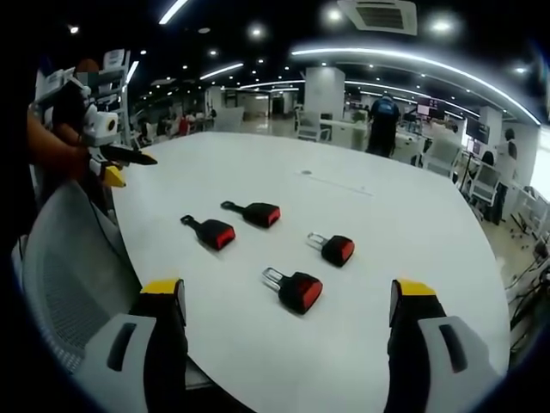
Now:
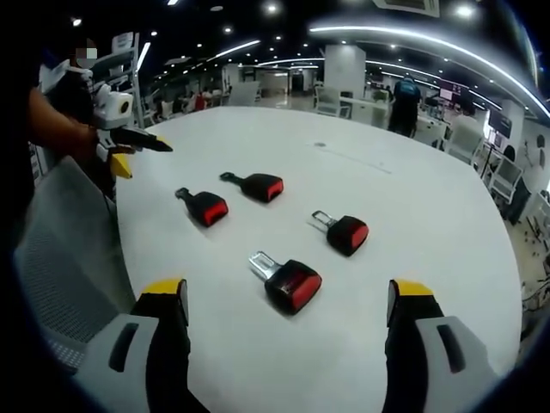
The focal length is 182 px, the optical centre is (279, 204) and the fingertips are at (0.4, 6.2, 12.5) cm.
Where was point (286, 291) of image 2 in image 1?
[297, 295]
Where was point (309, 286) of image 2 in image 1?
[314, 291]
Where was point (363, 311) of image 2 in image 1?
[358, 308]
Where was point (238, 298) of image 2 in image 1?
[255, 305]
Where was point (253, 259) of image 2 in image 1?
[265, 274]
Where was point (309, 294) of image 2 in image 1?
[314, 297]
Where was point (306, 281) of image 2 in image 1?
[311, 287]
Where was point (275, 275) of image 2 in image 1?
[285, 285]
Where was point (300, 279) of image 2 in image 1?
[306, 285]
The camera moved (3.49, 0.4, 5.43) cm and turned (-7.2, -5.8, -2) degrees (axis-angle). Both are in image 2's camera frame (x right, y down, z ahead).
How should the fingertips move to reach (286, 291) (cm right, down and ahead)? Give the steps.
Same point in image 1: (297, 295)
Lens distortion: small
Without the rotation = (297, 295) rotated by (7.2, 5.8, 2) degrees = (312, 270)
Shift in x = 312 − 286 = 26 px
Pixels from centre = 312 − 279 = 33 px
Depth = (focal length × move right − pixels from centre × move ahead) ÷ shift = (182 × 3.49 − 33 × 5.43) ÷ 26 = (635.18 − 179.19) ÷ 26 = 455.99 ÷ 26 = 17.5 cm
Right of the camera ≈ 0.7 cm
Down from the camera ≈ 9.1 cm
From the fingertips = (right, down, depth) − fingertips = (0.7, 9.1, 17.5) − (0.4, 6.2, 12.5) = (0.3, 2.9, 5.0) cm
Is that point where the fingertips would close? no
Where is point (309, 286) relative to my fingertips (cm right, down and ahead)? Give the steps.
Same point in image 1: (314, 291)
Lens distortion: small
Without the rotation = (314, 291) rotated by (7.2, 5.8, 2) degrees = (329, 267)
Shift in x = 329 − 309 = 20 px
Pixels from centre = 329 − 279 = 50 px
Depth = (focal length × move right − pixels from centre × move ahead) ÷ shift = (182 × 3.49 − 50 × 5.43) ÷ 20 = (635.18 − 271.5) ÷ 20 = 363.68 ÷ 20 = 18.2 cm
Right of the camera ≈ 3.3 cm
Down from the camera ≈ 9.0 cm
From the fingertips = (right, down, depth) − fingertips = (3.3, 9.0, 18.2) − (0.4, 6.2, 12.5) = (2.9, 2.8, 5.7) cm
Is that point where the fingertips would close? no
